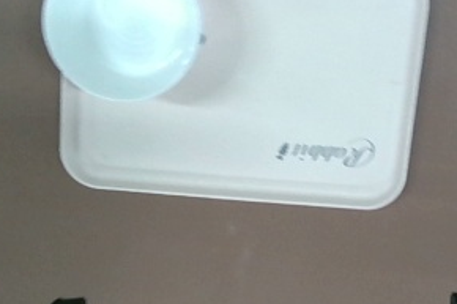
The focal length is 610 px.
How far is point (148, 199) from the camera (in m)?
0.554
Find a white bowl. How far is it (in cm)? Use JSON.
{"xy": [122, 14], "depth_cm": 50.4}
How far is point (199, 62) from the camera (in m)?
0.532
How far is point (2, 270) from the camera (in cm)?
56.1
